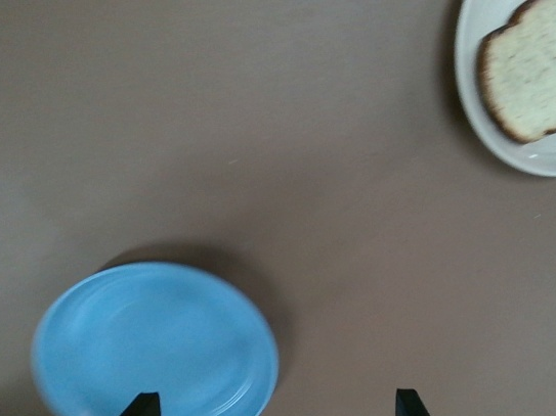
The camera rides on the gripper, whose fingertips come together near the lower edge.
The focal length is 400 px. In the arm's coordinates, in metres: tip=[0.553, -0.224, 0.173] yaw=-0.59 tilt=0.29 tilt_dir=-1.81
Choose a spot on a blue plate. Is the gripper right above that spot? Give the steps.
Blue plate: pixel (155, 353)
Going straight down, the gripper lands at: (270, 246)
Gap right in the image: about -0.108 m
Gap up in the image: about -0.092 m
Image right, in the arm's axes = (cos(yaw), sin(yaw)) = (cos(-0.59), sin(-0.59)) = (0.831, -0.556)
Image up, in the arm's axes = (-sin(yaw), cos(yaw)) = (0.556, 0.831)
Move = gap right * image right + gap up * image up = -0.108 * (0.831, -0.556) + (-0.092) * (0.556, 0.831) = (-0.141, -0.016) m
New position = tip + move = (0.553, -0.224) + (-0.141, -0.016) = (0.412, -0.240) m
Length of the move = sqrt((-0.141)^2 + (-0.016)^2) = 0.142 m
Lined up (within 0.02 m)? 0.142 >= 0.02, so no
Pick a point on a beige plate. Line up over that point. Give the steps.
Beige plate: pixel (549, 155)
Going straight down, the gripper lands at: (270, 246)
Gap right in the image: about 0.230 m
Gap up in the image: about 0.070 m
Image right, in the arm's axes = (cos(yaw), sin(yaw)) = (cos(-0.59), sin(-0.59)) = (0.831, -0.556)
Image up, in the arm's axes = (-sin(yaw), cos(yaw)) = (0.556, 0.831)
Move = gap right * image right + gap up * image up = 0.230 * (0.831, -0.556) + 0.070 * (0.556, 0.831) = (0.230, -0.070) m
New position = tip + move = (0.553, -0.224) + (0.230, -0.070) = (0.783, -0.294) m
Length of the move = sqrt(0.230^2 + (-0.070)^2) = 0.240 m
Already lined up (within 0.02 m)? 0.240 >= 0.02, so no
